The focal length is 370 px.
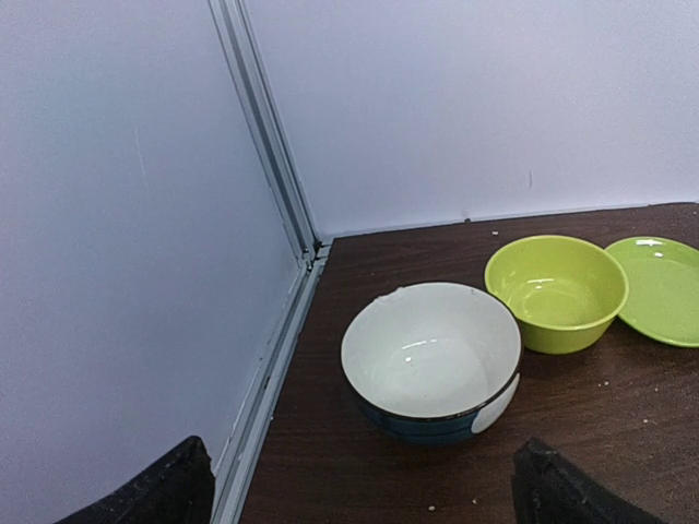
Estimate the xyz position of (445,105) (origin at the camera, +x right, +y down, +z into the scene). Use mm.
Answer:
(102, -197, 394)

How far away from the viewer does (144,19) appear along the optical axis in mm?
227

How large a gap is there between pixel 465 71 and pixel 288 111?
0.724ft

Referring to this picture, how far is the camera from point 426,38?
1.149 ft

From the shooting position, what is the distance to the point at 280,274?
17.78 inches

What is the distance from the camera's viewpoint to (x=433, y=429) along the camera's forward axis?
179mm

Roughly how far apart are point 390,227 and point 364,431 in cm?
31.1

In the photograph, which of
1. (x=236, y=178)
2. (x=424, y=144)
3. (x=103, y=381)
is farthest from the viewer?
(x=424, y=144)

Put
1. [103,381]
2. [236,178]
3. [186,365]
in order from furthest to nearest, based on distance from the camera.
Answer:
1. [236,178]
2. [186,365]
3. [103,381]

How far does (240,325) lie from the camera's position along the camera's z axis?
0.346 meters

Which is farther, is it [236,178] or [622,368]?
[236,178]

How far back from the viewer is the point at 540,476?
0.249 feet

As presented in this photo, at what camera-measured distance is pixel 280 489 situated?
216 millimetres

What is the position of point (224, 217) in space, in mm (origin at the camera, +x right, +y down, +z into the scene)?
(-133, -55, 347)

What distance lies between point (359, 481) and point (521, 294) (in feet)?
0.655

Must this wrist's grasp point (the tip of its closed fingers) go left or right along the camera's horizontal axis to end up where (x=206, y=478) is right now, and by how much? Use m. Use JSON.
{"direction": "left", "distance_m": 0.045}

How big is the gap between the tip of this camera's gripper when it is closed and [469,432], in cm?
11.5

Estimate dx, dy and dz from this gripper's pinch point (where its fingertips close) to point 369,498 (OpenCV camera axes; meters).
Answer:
(0.006, 0.088, 0.107)

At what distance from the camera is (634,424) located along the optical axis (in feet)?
0.608

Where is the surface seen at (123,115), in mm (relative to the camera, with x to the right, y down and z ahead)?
(-173, -117, 216)

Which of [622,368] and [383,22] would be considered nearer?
[622,368]

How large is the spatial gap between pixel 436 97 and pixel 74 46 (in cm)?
36.5

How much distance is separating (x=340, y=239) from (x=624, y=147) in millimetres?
401

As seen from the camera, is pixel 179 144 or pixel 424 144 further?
pixel 424 144

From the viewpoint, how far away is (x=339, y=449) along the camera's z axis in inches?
9.25

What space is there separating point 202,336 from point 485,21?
1.417ft

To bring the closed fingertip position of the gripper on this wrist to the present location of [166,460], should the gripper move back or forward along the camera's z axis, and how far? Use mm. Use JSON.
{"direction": "back", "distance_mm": 19}
